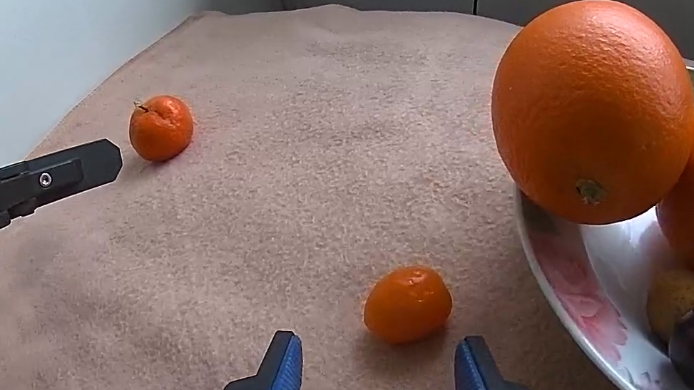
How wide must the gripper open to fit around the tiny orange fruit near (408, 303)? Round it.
1 inch.
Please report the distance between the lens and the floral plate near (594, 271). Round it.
5 inches.
